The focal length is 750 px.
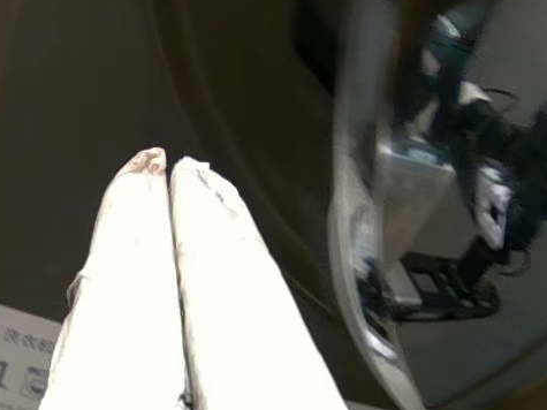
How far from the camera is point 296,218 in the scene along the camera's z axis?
1.277 feet

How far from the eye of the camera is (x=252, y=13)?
0.337 meters

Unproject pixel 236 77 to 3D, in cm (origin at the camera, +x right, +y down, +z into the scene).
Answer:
(-1.8, -5.7, 34.8)

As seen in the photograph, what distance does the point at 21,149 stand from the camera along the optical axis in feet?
1.095

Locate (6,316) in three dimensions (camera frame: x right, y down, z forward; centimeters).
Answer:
(-13.7, 5.7, 37.0)

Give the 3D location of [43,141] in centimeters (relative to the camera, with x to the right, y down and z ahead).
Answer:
(-10.5, -3.0, 33.4)

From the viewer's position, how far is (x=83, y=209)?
352 mm

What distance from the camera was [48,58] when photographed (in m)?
0.320

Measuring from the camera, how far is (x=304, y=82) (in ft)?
1.178

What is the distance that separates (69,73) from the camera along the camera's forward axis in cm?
32.4

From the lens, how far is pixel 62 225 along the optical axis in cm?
35.4

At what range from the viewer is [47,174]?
1.120 ft
